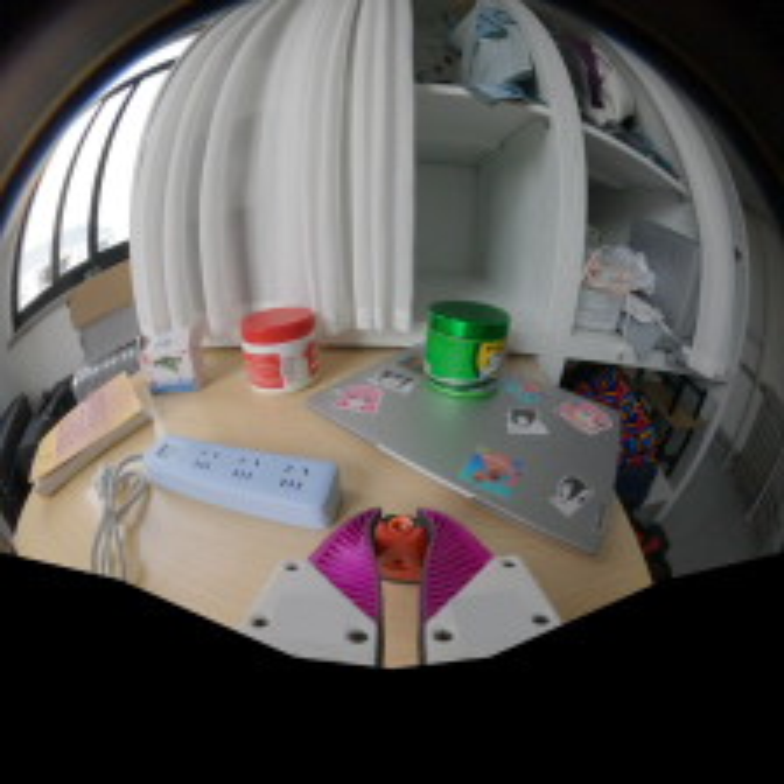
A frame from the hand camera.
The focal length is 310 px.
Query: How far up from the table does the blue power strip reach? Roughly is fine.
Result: around 3 centimetres
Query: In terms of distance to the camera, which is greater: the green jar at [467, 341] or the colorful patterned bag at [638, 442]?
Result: the colorful patterned bag
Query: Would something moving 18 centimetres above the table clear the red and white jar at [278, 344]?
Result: yes
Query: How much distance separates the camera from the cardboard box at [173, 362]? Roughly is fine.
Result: around 34 centimetres
